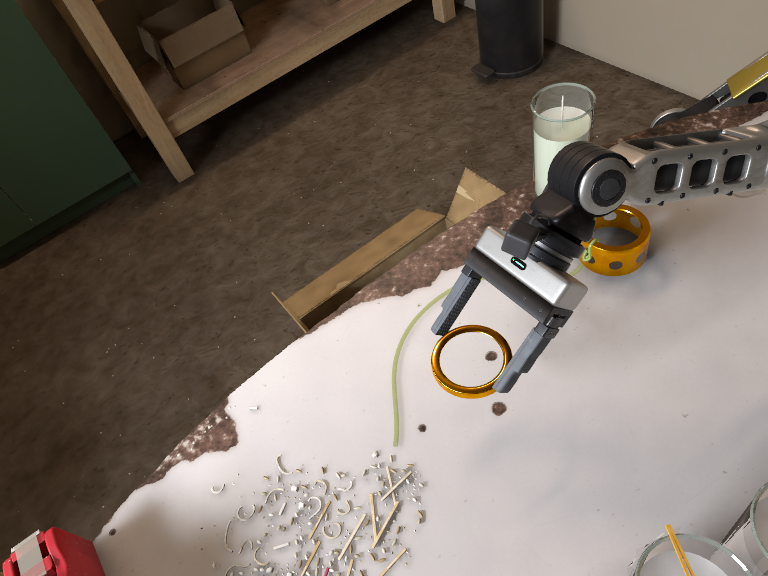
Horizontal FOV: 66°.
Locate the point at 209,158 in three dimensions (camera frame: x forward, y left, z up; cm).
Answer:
(237.3, 70.0, 52.0)

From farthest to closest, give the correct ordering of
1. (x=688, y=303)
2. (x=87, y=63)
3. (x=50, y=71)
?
(x=87, y=63)
(x=50, y=71)
(x=688, y=303)

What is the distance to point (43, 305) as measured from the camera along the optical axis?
6.677 ft

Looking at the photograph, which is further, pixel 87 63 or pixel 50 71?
pixel 87 63

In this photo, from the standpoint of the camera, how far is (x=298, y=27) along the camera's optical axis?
2.38 metres

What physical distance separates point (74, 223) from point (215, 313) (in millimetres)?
869

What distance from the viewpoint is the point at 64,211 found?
7.439 ft

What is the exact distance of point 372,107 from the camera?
2358 millimetres

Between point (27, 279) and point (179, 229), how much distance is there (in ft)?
1.90

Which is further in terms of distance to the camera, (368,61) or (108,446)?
(368,61)

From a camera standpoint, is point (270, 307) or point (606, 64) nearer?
point (270, 307)

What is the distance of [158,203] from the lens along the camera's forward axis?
88.90 inches

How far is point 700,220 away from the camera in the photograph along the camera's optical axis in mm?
789

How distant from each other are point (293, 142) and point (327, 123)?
0.519ft

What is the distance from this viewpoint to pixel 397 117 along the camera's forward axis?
2283 millimetres

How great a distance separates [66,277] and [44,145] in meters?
0.46

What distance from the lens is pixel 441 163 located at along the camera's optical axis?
2065 millimetres

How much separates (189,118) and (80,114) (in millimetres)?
364

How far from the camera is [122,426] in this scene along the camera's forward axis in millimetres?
1656

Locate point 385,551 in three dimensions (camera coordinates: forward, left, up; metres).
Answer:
(0.609, -0.002, -0.271)

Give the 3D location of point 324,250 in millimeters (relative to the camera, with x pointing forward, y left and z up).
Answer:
(1920, 193, 122)

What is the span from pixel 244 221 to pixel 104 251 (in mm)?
535

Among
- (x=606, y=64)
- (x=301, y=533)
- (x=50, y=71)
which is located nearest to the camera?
(x=301, y=533)
